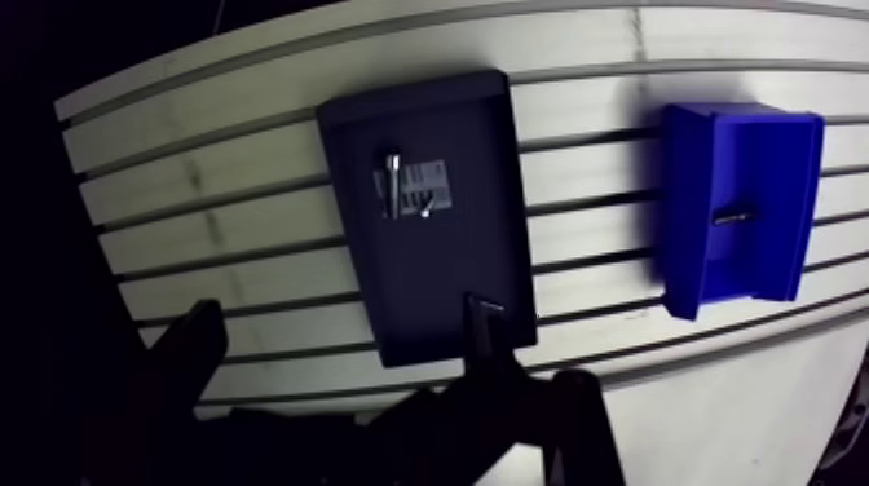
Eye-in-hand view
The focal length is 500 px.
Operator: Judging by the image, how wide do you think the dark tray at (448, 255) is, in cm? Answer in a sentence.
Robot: Measured across, the dark tray at (448, 255) comes to 12.7 centimetres.
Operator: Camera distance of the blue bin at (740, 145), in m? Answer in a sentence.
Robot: The range from the camera to the blue bin at (740, 145) is 0.337 metres.
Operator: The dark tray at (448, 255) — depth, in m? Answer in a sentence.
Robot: The camera sees the dark tray at (448, 255) at a depth of 0.376 metres.
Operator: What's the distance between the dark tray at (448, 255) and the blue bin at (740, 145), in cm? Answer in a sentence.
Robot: From the dark tray at (448, 255) to the blue bin at (740, 145) it is 25.7 centimetres.
